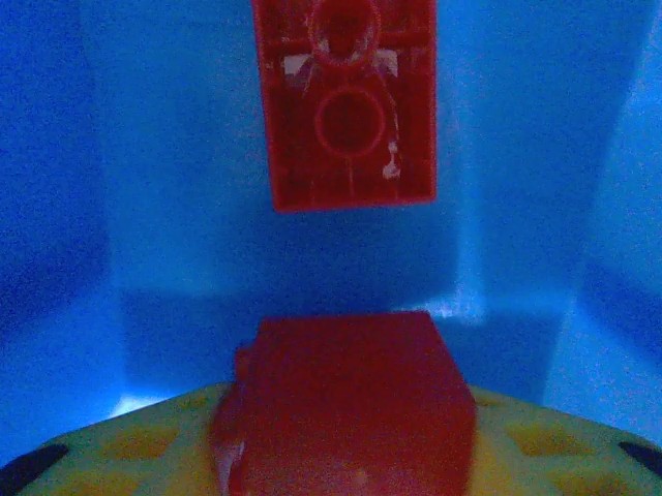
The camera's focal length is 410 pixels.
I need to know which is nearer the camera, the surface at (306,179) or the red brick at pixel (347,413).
the red brick at pixel (347,413)

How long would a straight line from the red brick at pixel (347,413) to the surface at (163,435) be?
3.2cm

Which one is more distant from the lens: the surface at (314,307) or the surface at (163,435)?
the surface at (314,307)

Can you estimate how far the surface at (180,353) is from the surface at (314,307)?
4.2cm

